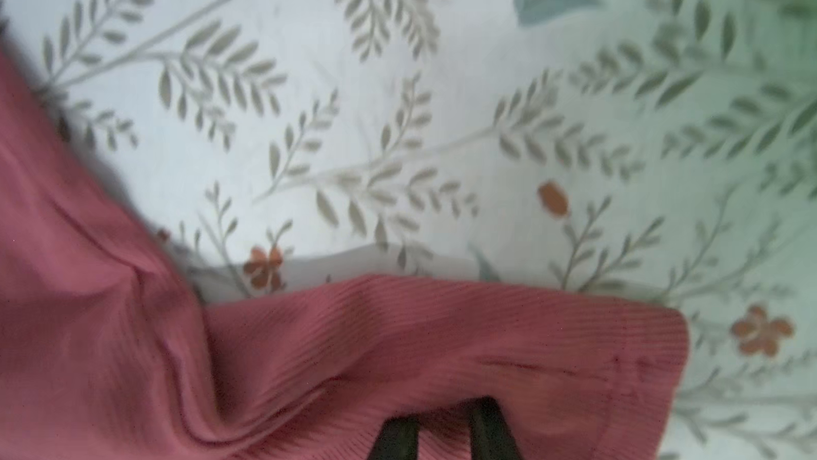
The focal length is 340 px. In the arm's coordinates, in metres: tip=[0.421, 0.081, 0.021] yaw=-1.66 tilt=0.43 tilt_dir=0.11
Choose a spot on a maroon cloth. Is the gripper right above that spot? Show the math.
Maroon cloth: pixel (146, 409)
Going straight down, the gripper lands at: (446, 411)
Error right in the picture ≈ -0.086 m
Error up in the picture ≈ -0.002 m
Picture right, in the arm's axes = (cos(yaw), sin(yaw)) = (cos(-1.66), sin(-1.66)) = (-0.089, -0.996)
Picture up, in the arm's axes = (-sin(yaw), cos(yaw)) = (0.996, -0.089)
Move = error right · picture right + error up · picture up = -0.086 · (-0.089, -0.996) + (-0.002) · (0.996, -0.089) = (0.006, 0.086) m
New position = tip + move = (0.421, 0.081) + (0.006, 0.086) = (0.427, 0.167) m
Length of the move = √(0.006² + 0.086²) = 0.086 m
Lined up (within 0.02 m)? 0.086 ≥ 0.02, so no
